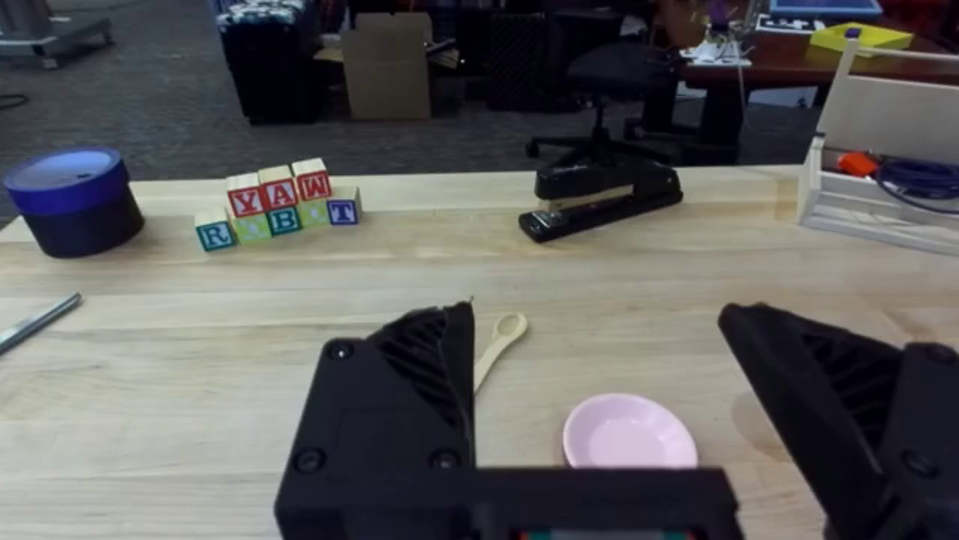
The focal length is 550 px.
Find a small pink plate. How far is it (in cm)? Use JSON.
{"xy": [630, 437], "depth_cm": 34.3}
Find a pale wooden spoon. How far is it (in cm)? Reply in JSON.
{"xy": [499, 348], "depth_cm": 41.4}
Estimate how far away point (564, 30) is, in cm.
201.8
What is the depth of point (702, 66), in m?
1.33
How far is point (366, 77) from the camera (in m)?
3.06
